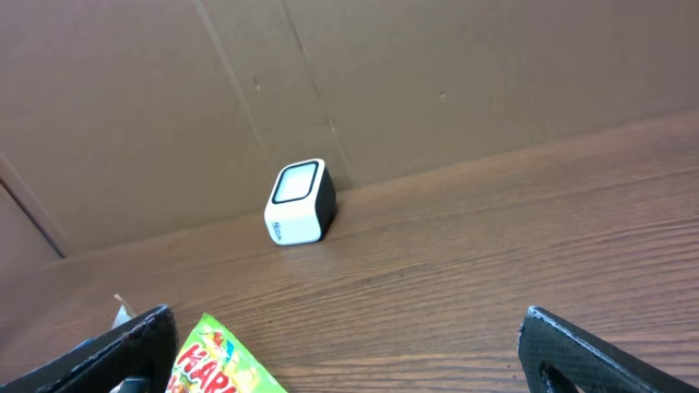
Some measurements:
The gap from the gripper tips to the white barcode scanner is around 0.427 m.
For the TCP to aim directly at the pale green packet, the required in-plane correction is 0.118 m to the left and 0.202 m down.
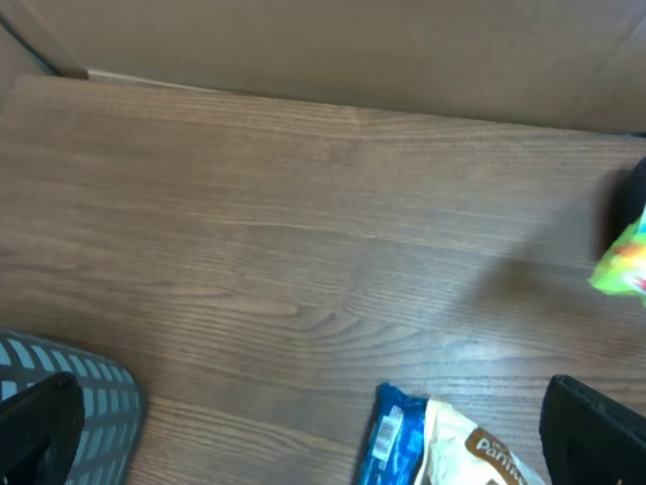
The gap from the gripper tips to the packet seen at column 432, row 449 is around 0.363 m.
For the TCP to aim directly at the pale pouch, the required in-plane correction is 0.144 m to the right and 0.267 m down.
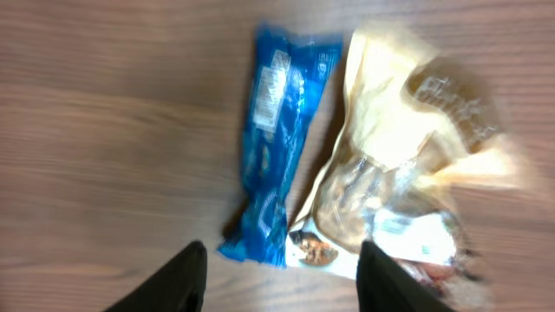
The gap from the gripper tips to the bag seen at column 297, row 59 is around 0.124 m.
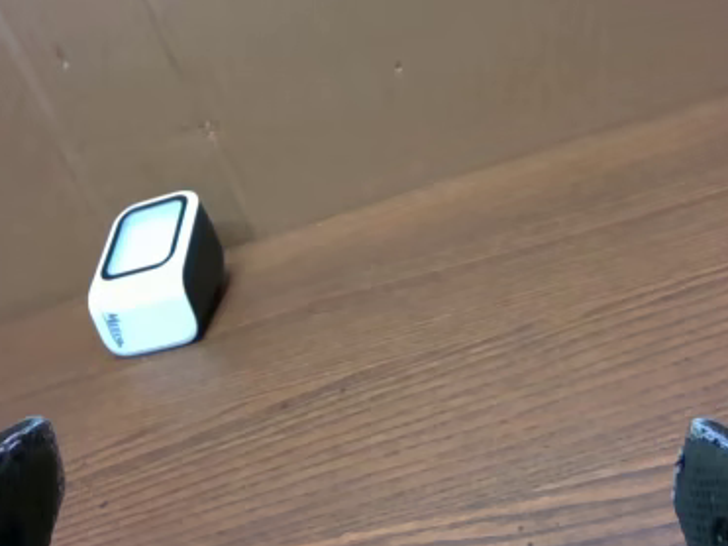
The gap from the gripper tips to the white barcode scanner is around 0.437 m.
